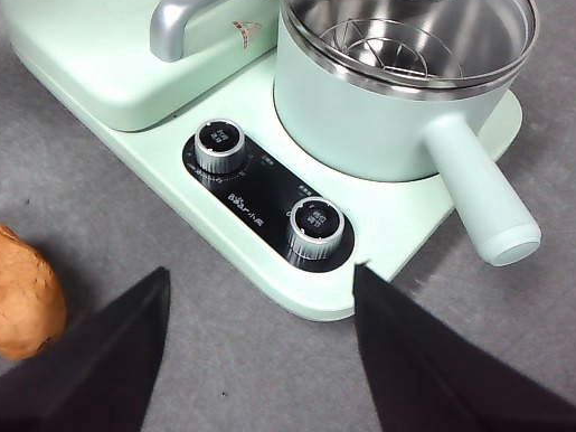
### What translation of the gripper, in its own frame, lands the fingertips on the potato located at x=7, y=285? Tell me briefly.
Go 5.8 inches left, 4.0 inches down and 5.7 inches forward.

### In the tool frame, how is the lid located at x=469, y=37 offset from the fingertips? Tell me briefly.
Go 5.6 inches right, 1.0 inches up and 9.8 inches forward.

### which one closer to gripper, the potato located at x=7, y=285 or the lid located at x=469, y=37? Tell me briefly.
The potato is nearer.

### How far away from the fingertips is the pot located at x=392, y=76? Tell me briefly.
Approximately 7.0 inches.

